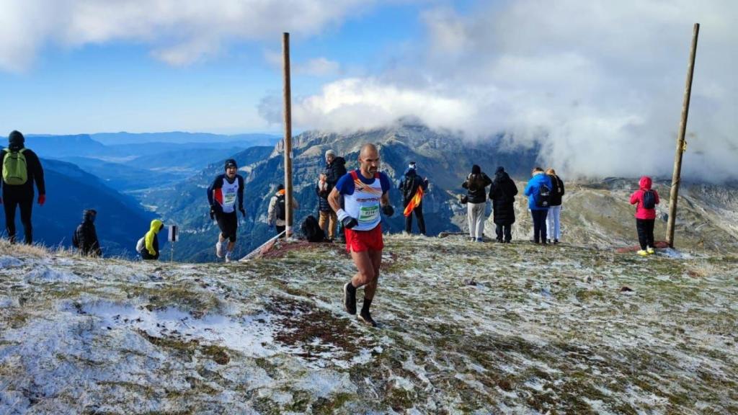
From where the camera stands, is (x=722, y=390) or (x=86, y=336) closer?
(x=86, y=336)

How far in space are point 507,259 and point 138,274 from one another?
1298cm

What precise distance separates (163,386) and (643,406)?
21.7 ft

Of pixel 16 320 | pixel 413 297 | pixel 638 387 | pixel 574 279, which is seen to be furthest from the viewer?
pixel 574 279

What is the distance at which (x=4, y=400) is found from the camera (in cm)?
457

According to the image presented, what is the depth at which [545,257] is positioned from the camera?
18328 millimetres

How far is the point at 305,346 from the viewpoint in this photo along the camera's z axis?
7199 mm

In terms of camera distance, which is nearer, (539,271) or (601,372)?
(601,372)

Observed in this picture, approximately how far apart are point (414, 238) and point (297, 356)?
50.0 ft

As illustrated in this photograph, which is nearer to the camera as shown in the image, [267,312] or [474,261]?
[267,312]

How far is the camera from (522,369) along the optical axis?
7.41 meters

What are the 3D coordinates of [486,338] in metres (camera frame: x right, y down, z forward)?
(2.24, 2.49, 8.80)

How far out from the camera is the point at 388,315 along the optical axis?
9523 millimetres

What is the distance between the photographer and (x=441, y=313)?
408 inches

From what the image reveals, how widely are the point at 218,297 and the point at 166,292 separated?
90cm

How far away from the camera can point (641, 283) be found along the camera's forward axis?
49.4ft

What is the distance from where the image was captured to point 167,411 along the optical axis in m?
4.95

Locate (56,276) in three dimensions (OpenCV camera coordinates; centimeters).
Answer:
(-575, 127, 852)

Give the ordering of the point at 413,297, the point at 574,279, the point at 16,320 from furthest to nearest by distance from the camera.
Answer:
the point at 574,279, the point at 413,297, the point at 16,320

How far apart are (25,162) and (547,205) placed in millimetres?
19879

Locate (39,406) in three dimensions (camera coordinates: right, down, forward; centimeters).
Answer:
(-329, 199, 461)

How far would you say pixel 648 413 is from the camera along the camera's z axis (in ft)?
21.6

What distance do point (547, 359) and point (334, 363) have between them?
3874 millimetres
